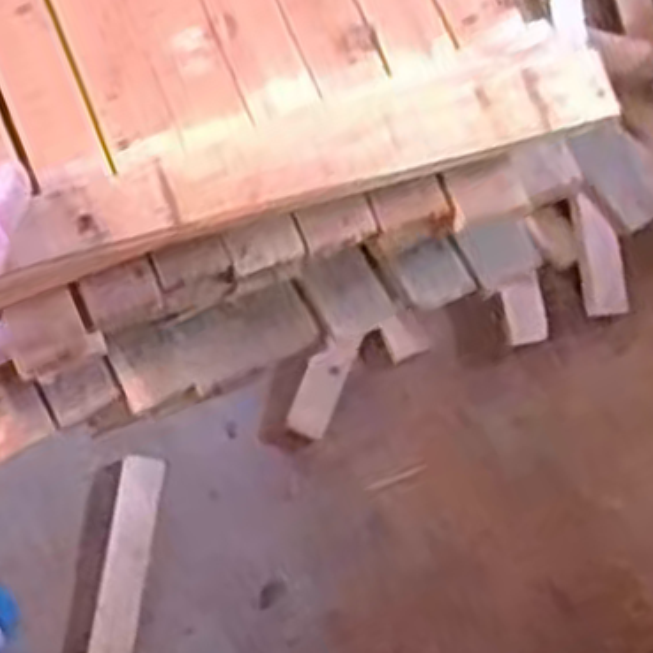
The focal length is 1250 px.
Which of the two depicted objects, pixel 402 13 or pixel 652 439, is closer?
pixel 402 13

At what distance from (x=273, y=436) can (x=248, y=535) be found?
0.105 meters

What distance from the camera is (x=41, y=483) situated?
128.4cm

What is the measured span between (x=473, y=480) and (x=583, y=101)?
0.724 metres

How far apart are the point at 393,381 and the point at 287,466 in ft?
0.584

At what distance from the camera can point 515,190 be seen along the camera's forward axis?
0.753 meters

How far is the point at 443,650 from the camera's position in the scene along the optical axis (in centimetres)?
131.5

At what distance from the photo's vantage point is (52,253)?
0.650 meters

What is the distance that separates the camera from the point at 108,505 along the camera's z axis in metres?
1.276

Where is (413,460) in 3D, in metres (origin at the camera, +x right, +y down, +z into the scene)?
(0.093, 0.148, 1.385)

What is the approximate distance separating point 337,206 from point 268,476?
61.1 cm

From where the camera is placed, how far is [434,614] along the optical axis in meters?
1.327

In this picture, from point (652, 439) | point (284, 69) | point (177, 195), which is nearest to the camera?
point (177, 195)

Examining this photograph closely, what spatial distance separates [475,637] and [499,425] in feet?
0.777

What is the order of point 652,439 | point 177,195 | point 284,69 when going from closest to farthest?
point 177,195 → point 284,69 → point 652,439

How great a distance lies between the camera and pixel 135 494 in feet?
4.176

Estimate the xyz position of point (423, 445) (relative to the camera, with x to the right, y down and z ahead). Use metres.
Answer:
(0.105, 0.131, 1.394)

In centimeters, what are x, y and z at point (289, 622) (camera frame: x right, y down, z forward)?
(-3.8, 29.9, 125.5)

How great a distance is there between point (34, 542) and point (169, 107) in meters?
0.680

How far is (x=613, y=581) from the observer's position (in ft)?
4.521

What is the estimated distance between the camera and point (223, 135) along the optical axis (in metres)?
0.709

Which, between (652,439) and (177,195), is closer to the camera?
(177,195)
